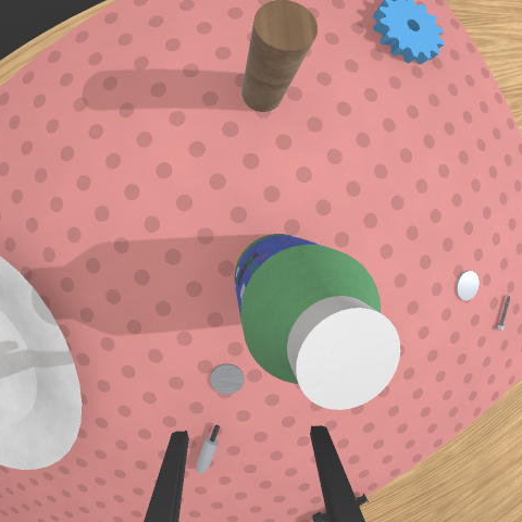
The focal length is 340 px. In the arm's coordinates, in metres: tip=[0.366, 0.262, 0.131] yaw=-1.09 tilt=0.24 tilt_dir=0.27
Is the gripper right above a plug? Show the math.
Plug: at (208, 451)
Spot straight below the gripper: (236, 329)
Offset right in the image ≈ -0.024 m
Offset up in the image ≈ -0.089 m
Image right, in the arm's axes = (cos(yaw), sin(yaw)) = (cos(-1.09), sin(-1.09)) = (0.462, -0.887)
Image up, in the arm's axes = (-sin(yaw), cos(yaw)) = (0.887, 0.462)
Move = offset right × image right + offset up × image up = -0.024 × (0.462, -0.887) + (-0.089) × (0.887, 0.462) = (-0.090, -0.020) m
Goal = tip + move = (0.366, 0.262) + (-0.090, -0.020) = (0.276, 0.242) m
Length of the move = √((-0.090)² + (-0.020)²) = 0.092 m
Lined up (within 0.02 m)? 0.092 ≥ 0.02, so no
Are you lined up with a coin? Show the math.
Coin: at (226, 378)
Spot straight below the gripper: (236, 329)
Offset right in the image ≈ -0.008 m
Offset up in the image ≈ -0.034 m
Image right, in the arm's axes = (cos(yaw), sin(yaw)) = (cos(-1.09), sin(-1.09)) = (0.462, -0.887)
Image up, in the arm's axes = (-sin(yaw), cos(yaw)) = (0.887, 0.462)
Move = offset right × image right + offset up × image up = -0.008 × (0.462, -0.887) + (-0.034) × (0.887, 0.462) = (-0.034, -0.009) m
Goal = tip + move = (0.366, 0.262) + (-0.034, -0.009) = (0.332, 0.253) m
Length of the move = √((-0.034)² + (-0.009)²) = 0.035 m
Lined up (within 0.02 m)? 0.035 ≥ 0.02, so no
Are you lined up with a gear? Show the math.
Gear: at (404, 37)
Spot straight below the gripper: (236, 329)
Offset right in the image ≈ 0.117 m
Offset up in the image ≈ 0.190 m
Image right, in the arm's axes = (cos(yaw), sin(yaw)) = (cos(-1.09), sin(-1.09)) = (0.462, -0.887)
Image up, in the arm's axes = (-sin(yaw), cos(yaw)) = (0.887, 0.462)
Move = offset right × image right + offset up × image up = 0.117 × (0.462, -0.887) + 0.190 × (0.887, 0.462) = (0.223, -0.016) m
Goal = tip + move = (0.366, 0.262) + (0.223, -0.016) = (0.589, 0.246) m
Length of the move = √(0.223² + (-0.016)²) = 0.224 m
Lined up (within 0.02 m)? 0.224 ≥ 0.02, so no
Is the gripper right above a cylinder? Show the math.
Cylinder: at (276, 52)
Spot straight below the gripper: (236, 329)
Offset right in the image ≈ 0.017 m
Offset up in the image ≈ 0.132 m
Image right, in the arm's axes = (cos(yaw), sin(yaw)) = (cos(-1.09), sin(-1.09)) = (0.462, -0.887)
Image up, in the arm's axes = (-sin(yaw), cos(yaw)) = (0.887, 0.462)
Move = offset right × image right + offset up × image up = 0.017 × (0.462, -0.887) + 0.132 × (0.887, 0.462) = (0.125, 0.046) m
Goal = tip + move = (0.366, 0.262) + (0.125, 0.046) = (0.491, 0.308) m
Length of the move = √(0.125² + 0.046²) = 0.133 m
Lined up (within 0.02 m)? 0.133 ≥ 0.02, so no
